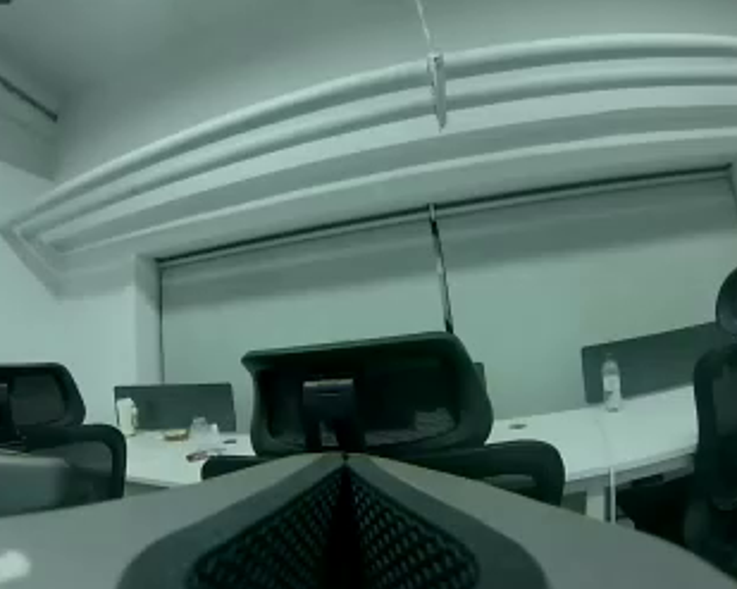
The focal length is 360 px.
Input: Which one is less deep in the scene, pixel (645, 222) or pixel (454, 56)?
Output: pixel (454, 56)
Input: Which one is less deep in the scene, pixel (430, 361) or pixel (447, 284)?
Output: pixel (430, 361)
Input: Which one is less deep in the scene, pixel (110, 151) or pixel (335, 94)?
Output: pixel (335, 94)
